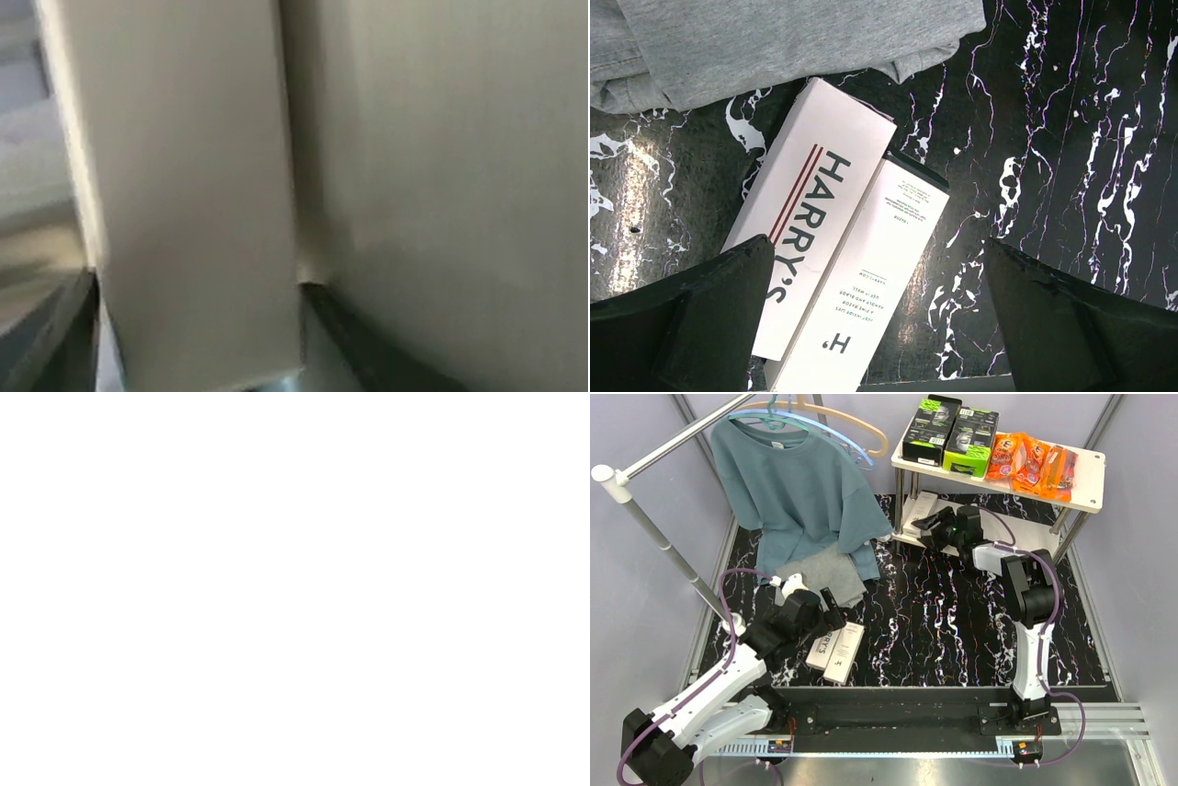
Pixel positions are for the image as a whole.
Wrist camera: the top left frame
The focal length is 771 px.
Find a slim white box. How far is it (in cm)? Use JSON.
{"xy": [169, 110], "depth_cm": 11.9}
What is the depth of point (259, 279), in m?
0.130
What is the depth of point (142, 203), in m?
0.123
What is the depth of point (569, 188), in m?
0.082
